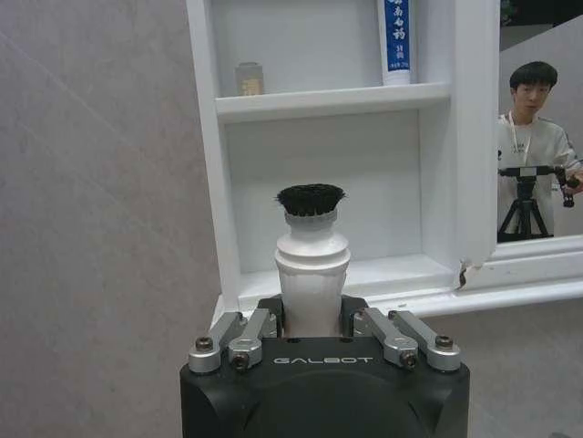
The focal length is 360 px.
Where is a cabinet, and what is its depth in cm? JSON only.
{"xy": [328, 101], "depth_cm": 39.3}
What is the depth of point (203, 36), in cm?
34.4
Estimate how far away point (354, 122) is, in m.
0.468
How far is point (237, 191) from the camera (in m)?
0.467
